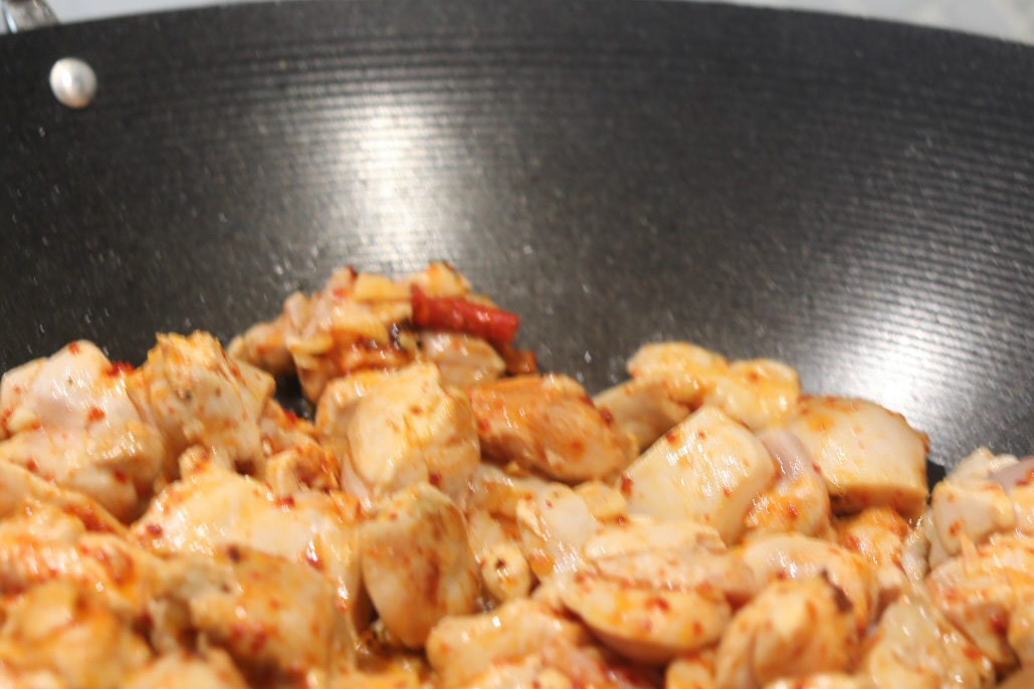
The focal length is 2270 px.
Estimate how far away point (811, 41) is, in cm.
57.7
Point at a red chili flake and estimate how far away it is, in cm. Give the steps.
Pixel: (462, 315)
Endpoints: (411, 303), (518, 330)
Apparent size = √((518 - 411)² + (330 - 303)²) = 110 px
Real size ≈ 2.6 cm
Distance from the camera = focal length × real size / apparent size = 2270 × 2.6 / 110 = 53.7 cm
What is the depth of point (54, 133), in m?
0.539
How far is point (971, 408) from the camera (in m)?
0.544
